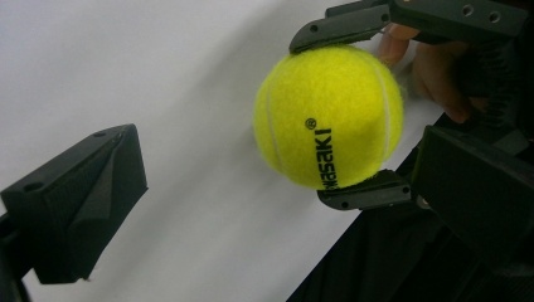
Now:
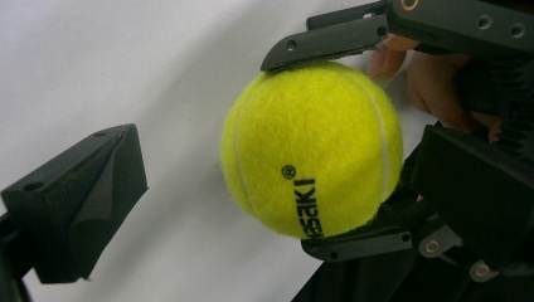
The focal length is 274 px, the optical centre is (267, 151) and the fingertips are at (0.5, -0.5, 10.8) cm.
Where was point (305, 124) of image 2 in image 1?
[324, 86]
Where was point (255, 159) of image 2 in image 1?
[284, 115]
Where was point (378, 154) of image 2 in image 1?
[381, 111]
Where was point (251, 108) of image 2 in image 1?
[281, 78]
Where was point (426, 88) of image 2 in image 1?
[428, 77]
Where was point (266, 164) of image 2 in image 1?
[293, 118]
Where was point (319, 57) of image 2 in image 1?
[335, 38]
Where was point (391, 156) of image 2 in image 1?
[392, 116]
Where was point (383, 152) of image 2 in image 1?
[385, 112]
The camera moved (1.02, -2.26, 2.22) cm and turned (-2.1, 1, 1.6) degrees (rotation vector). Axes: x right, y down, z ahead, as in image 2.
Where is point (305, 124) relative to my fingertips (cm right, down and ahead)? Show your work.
In image 1: (324, 86)
Lens distortion: small
With the camera's turn undone = (324, 86) rotated by (2.1, -1, -1.6) degrees = (318, 74)
Shift in y = 74 - 124 = -50 px
Pixels from centre = 74 - 151 = -77 px
Depth = (focal length · move down - pixels from centre · move ahead) / shift = (274 · (-2.26) - (-77) · 2.22) / (-50) = (-619.24 - (-170.94)) / (-50) = -448.3 / (-50) = 9.0 cm
Right of the camera = (x - centre x) · depth / focal length = (305 - 267) · 9.0 / 274 = 1.2 cm
Down from the camera = (y - centre y) · depth / focal length = (124 - 151) · 9.0 / 274 = -0.9 cm
From the fingertips = (right, down, depth) - fingertips = (1.2, -0.9, 9.0) - (0.5, -0.5, 10.8) = (0.7, -0.4, -1.8) cm
If I closed now, would that point be between the fingertips? yes
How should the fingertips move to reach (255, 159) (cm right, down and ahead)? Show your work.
In image 1: (284, 115)
Lens distortion: small
With the camera's turn undone = (284, 115) rotated by (2.1, -1, -1.6) degrees = (278, 104)
Shift in y = 104 - 159 = -55 px
Pixels from centre = 104 - 151 = -47 px
Depth = (focal length · move down - pixels from centre · move ahead) / shift = (274 · (-2.26) - (-47) · 2.22) / (-55) = (-619.24 - (-104.34)) / (-55) = -514.9 / (-55) = 9.4 cm
Right of the camera = (x - centre x) · depth / focal length = (255 - 267) · 9.4 / 274 = -0.4 cm
Down from the camera = (y - centre y) · depth / focal length = (159 - 151) · 9.4 / 274 = 0.3 cm
From the fingertips = (right, down, depth) - fingertips = (-0.4, 0.3, 9.4) - (0.5, -0.5, 10.8) = (-0.9, 0.8, -1.4) cm
If I closed now, would that point be between the fingertips? yes
